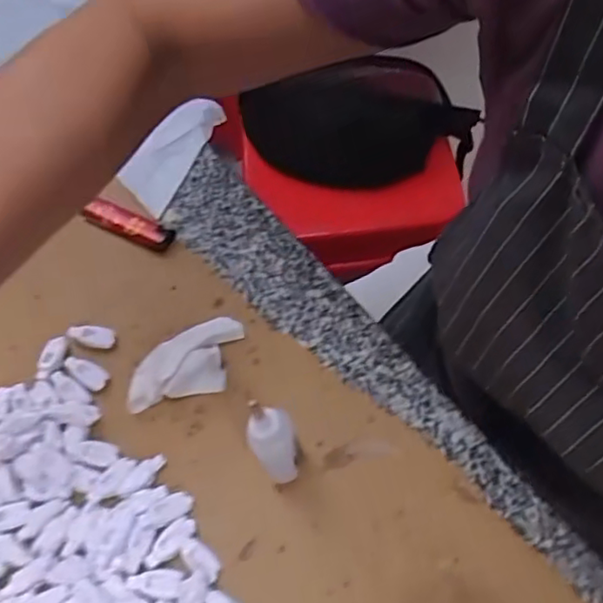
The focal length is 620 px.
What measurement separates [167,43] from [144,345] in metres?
0.204

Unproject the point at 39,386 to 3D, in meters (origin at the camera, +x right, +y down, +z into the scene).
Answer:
(-0.159, 0.050, 0.394)

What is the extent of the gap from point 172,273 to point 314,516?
19.0 cm

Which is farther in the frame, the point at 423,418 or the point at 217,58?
the point at 423,418

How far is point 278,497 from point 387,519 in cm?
6.1

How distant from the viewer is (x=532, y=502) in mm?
342

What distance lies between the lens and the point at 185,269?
44.1 centimetres

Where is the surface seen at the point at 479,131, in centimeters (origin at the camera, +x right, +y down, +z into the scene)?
(24.4, -23.3, 81.3)

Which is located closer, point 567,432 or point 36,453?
point 567,432

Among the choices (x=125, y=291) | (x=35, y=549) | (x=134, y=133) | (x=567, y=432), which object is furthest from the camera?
(x=125, y=291)

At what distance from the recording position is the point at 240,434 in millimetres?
375

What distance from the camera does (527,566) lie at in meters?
0.327

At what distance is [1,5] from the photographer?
1.982 ft

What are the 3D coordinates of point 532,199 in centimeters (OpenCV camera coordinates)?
(9.6, -4.2, 24.8)

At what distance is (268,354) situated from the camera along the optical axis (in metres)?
0.400

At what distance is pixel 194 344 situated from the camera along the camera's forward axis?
1.264 ft

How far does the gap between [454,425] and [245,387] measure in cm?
12.7

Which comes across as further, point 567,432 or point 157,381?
point 157,381

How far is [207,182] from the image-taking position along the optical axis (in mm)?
478

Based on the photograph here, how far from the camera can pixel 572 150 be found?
225 millimetres

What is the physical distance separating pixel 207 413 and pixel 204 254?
118mm

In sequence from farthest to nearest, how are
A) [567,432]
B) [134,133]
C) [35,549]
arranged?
[35,549] → [134,133] → [567,432]

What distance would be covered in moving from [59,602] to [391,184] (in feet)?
1.904
